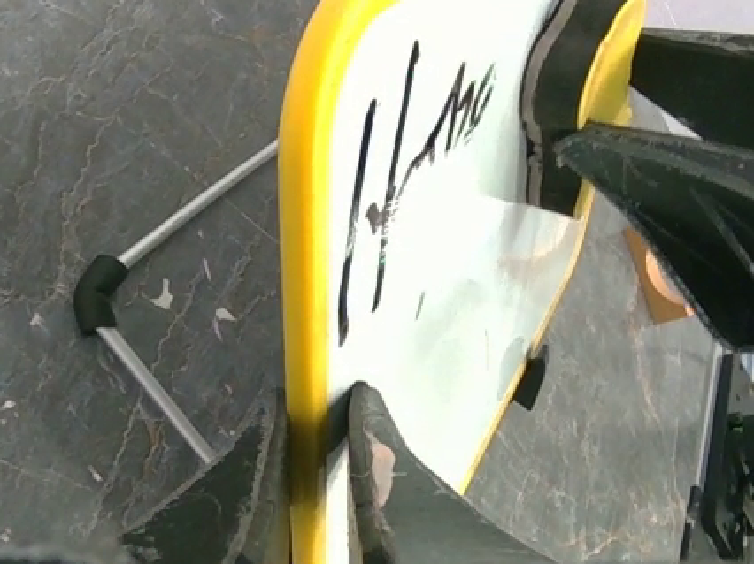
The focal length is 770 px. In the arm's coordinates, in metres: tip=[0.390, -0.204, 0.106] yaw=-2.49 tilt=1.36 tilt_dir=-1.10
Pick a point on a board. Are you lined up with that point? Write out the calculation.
Board: at (427, 264)
Where the gripper would land, going straight down: (87, 481)
Gap right in the picture: about 0.014 m
Gap up in the picture: about 0.028 m
Picture right, in the arm's axes = (cos(yaw), sin(yaw)) = (cos(-2.49), sin(-2.49)) = (-0.795, -0.606)
Picture up, in the arm's axes = (-sin(yaw), cos(yaw)) = (0.606, -0.795)
Move = gap right * picture right + gap up * picture up = 0.014 * (-0.795, -0.606) + 0.028 * (0.606, -0.795) = (0.006, -0.031) m
Goal = tip + move = (0.390, -0.204) + (0.006, -0.031) = (0.396, -0.235) m
Length of the move = sqrt(0.006^2 + (-0.031)^2) = 0.032 m
Lined up (within 0.02 m)? 0.032 >= 0.02, so no
